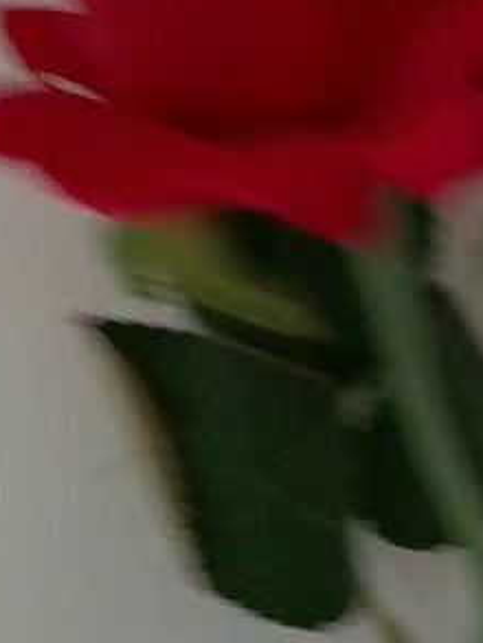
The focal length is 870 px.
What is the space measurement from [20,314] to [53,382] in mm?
12

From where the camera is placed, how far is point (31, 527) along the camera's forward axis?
0.14 m

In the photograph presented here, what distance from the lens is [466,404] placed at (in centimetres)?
13.1

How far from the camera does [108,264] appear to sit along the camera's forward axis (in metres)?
0.13

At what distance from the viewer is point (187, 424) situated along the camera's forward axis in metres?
0.11

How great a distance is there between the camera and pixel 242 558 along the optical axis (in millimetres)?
114

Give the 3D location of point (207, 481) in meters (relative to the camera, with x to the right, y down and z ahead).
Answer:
(-0.004, 0.020, 0.112)

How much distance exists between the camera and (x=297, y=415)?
0.379 ft

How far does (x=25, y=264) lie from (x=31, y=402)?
22 mm

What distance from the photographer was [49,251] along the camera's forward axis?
0.431 ft

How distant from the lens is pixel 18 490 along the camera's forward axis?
0.14m

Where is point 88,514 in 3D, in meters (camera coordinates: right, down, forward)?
(-0.024, 0.030, 0.142)

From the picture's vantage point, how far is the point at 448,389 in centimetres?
13.0

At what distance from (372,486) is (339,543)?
0.01 metres

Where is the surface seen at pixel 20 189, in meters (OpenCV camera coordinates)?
(-0.032, -0.020, 0.129)

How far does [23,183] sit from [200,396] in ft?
0.15
